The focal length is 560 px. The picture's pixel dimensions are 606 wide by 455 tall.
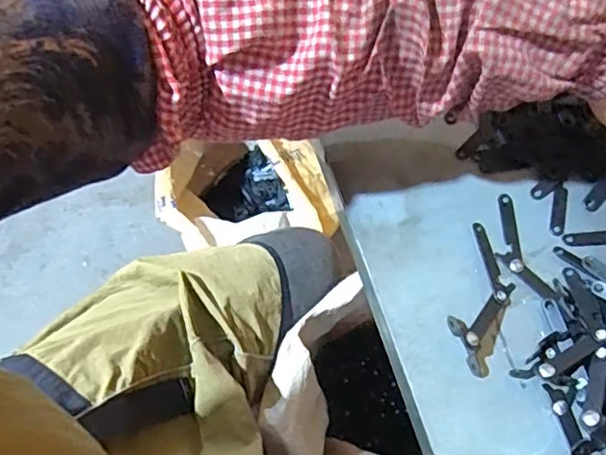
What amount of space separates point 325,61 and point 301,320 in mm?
398

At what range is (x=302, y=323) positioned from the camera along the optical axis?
604 millimetres

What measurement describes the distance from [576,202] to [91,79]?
28.3 cm

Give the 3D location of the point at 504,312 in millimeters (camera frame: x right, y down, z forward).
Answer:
(116, 49, 313)

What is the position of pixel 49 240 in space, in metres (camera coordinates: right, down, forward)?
(-0.551, 0.028, 1.260)

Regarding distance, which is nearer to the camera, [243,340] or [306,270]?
[243,340]

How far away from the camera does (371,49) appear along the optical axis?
0.821 ft

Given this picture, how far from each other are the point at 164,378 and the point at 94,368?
0.201 feet

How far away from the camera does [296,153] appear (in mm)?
1137

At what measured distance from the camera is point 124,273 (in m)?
0.613

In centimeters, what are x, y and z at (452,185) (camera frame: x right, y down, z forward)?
(9.4, -2.7, 34.6)

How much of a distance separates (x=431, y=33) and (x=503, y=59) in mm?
35

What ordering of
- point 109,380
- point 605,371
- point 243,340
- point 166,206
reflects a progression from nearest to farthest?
1. point 605,371
2. point 109,380
3. point 243,340
4. point 166,206

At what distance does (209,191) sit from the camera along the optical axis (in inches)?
49.24

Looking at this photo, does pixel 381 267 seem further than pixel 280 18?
Yes

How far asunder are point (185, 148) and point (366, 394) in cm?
58.1

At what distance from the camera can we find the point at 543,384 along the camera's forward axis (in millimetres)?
295

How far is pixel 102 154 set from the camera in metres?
0.237

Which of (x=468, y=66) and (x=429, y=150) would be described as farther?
(x=429, y=150)

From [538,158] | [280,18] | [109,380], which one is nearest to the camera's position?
[280,18]

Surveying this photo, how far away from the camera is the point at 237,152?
128.9 cm

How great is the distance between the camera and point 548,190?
34.1 cm

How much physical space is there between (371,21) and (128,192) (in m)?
1.102
